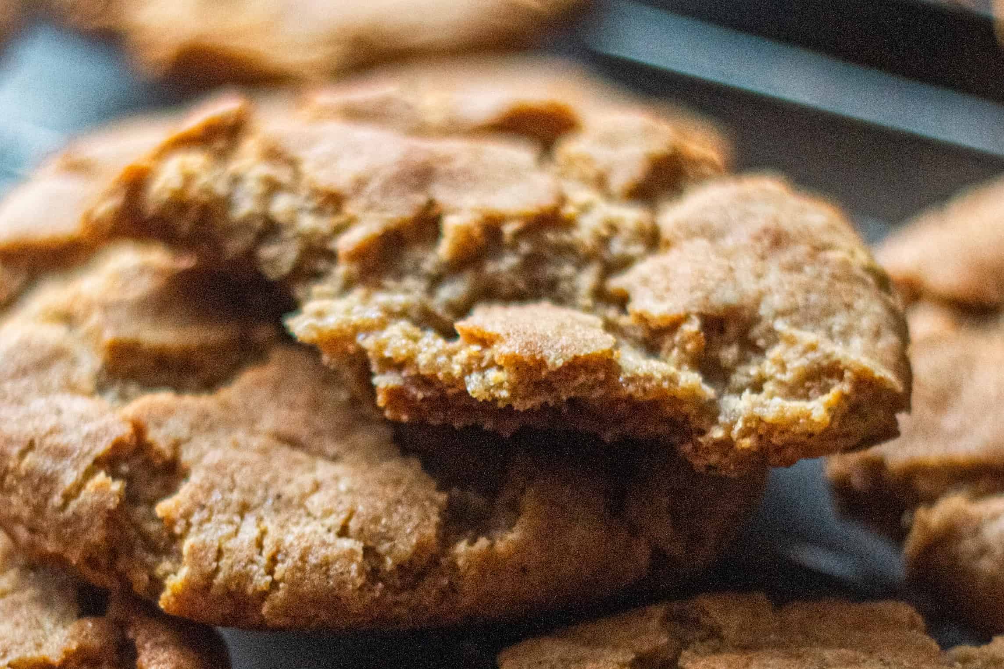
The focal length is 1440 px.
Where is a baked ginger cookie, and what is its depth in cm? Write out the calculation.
Position in the image: (536, 260)
Endpoints: (133, 164), (904, 362)
Size in the image = sqrt((904 - 133)**2 + (362 - 164)**2) = 796 px
Real size ~ 7.0 cm
Distance from the camera = focal length * real size / size in the image = 1440 * 7.0 / 796 = 12.7 cm
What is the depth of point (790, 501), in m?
0.150
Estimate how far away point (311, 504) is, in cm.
12.1
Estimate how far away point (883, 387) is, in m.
0.116
